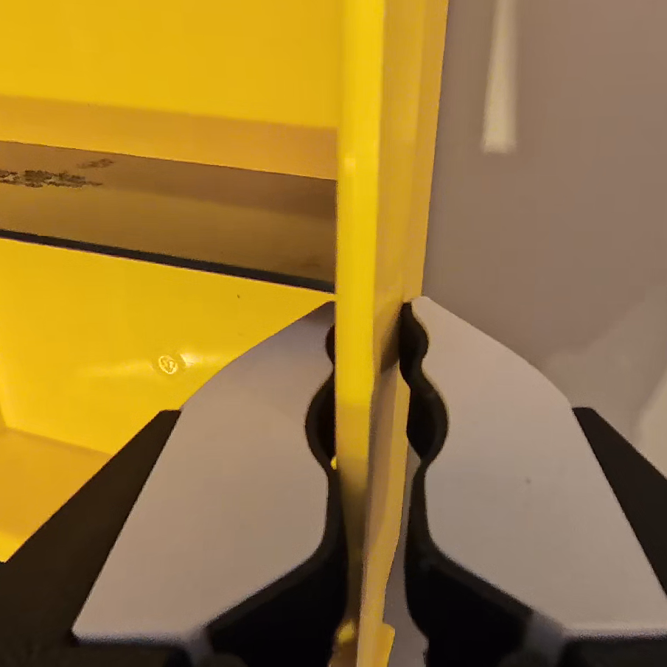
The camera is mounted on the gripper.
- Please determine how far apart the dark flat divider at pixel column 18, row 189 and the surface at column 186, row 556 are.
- That's roughly 12.4 cm.
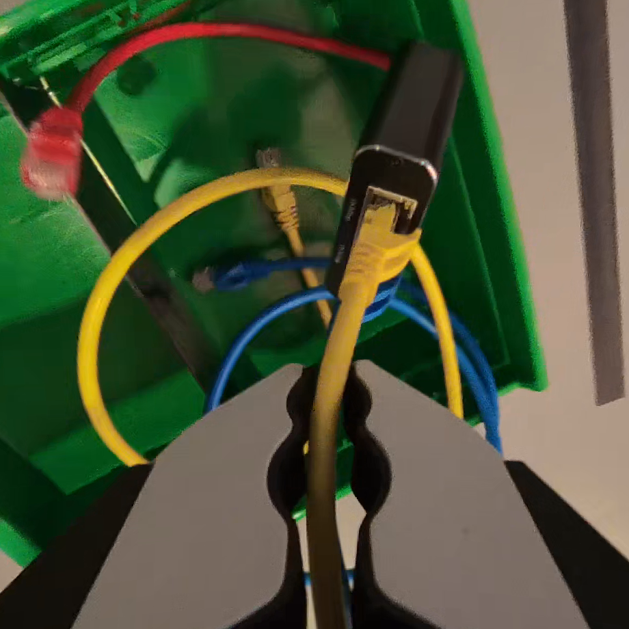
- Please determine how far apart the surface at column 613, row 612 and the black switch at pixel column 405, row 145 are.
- That's roughly 10.9 cm.
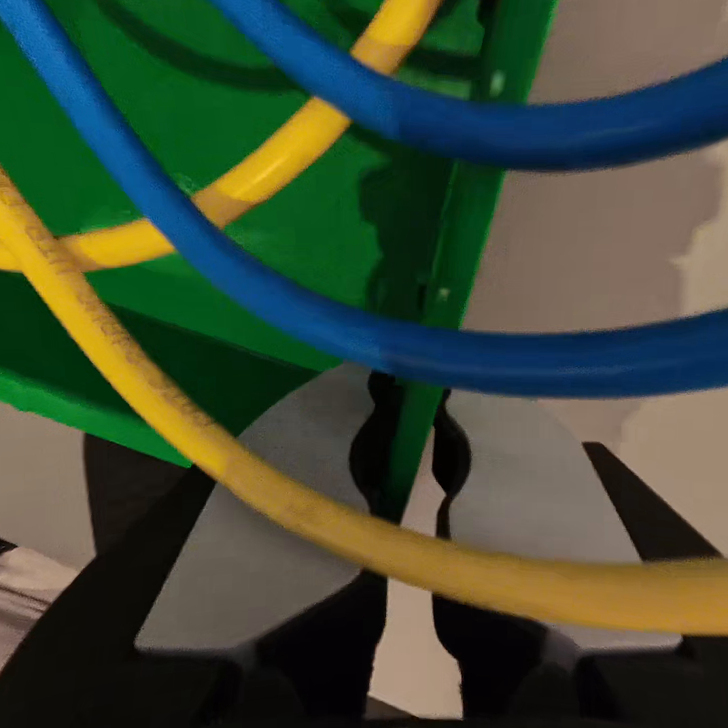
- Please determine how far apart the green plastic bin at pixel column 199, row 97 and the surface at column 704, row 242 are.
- That's roughly 14.9 cm.
